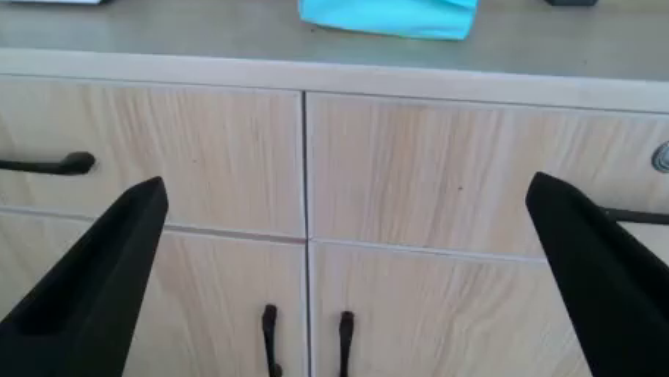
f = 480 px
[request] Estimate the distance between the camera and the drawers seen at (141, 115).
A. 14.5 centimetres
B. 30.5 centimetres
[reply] B. 30.5 centimetres
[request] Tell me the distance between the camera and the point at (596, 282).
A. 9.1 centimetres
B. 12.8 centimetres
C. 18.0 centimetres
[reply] A. 9.1 centimetres
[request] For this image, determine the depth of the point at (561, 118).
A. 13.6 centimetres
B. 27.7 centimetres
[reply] B. 27.7 centimetres
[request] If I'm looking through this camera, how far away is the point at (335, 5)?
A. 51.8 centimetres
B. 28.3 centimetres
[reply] B. 28.3 centimetres
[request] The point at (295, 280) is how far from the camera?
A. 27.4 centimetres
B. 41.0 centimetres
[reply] B. 41.0 centimetres
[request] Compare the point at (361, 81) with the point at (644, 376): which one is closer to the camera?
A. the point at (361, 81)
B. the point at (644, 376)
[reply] B. the point at (644, 376)
